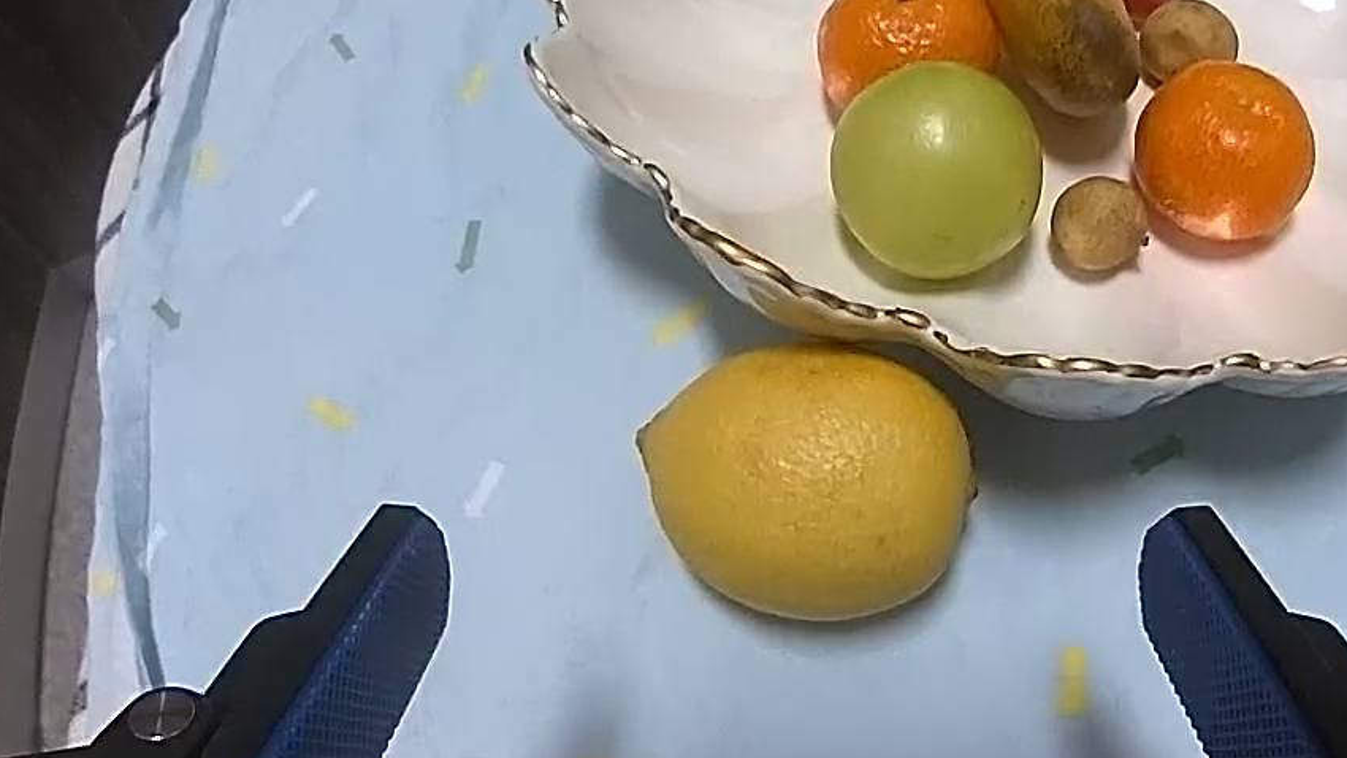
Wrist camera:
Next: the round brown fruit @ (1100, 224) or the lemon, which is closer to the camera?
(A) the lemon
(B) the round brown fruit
(A)
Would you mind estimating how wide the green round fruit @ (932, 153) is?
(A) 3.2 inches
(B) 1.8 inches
(B)
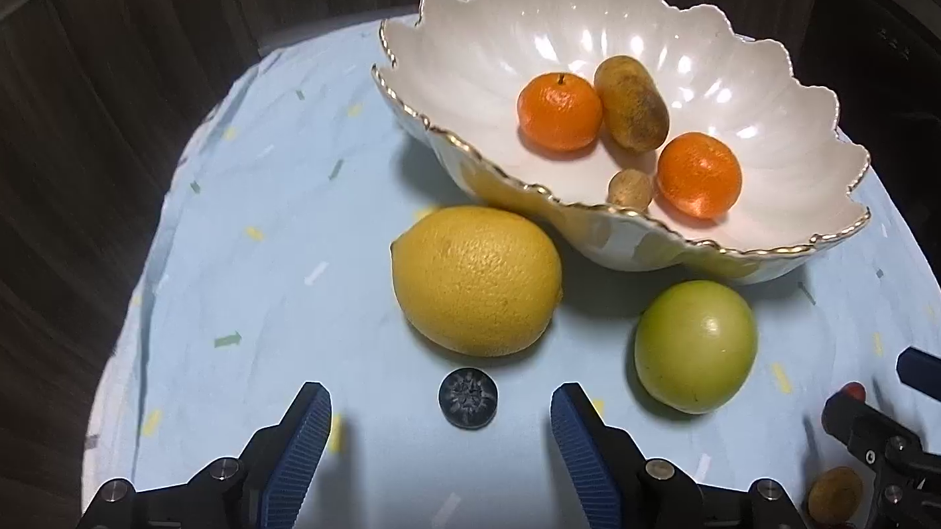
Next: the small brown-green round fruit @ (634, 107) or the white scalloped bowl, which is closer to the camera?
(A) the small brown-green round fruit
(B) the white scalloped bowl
(A)
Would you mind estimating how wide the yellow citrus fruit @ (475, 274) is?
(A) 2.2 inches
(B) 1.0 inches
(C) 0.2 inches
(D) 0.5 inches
(A)
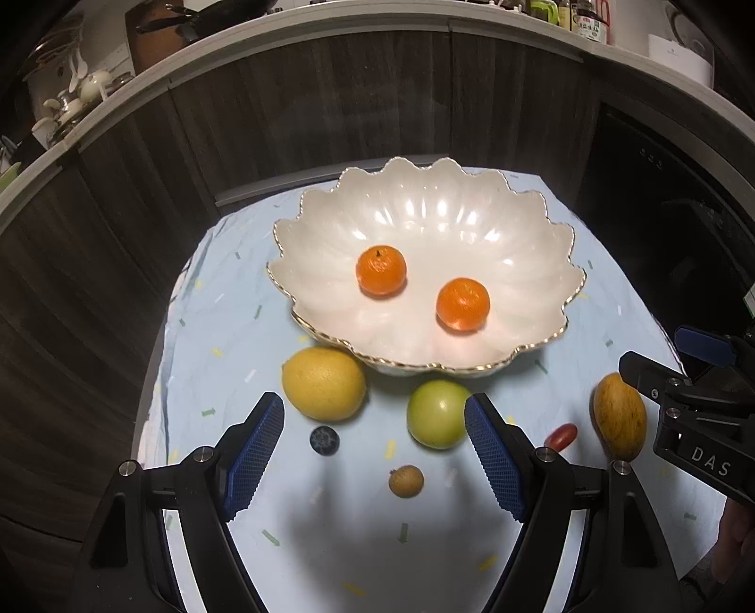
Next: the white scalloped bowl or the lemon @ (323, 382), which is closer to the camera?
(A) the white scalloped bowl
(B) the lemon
(B)
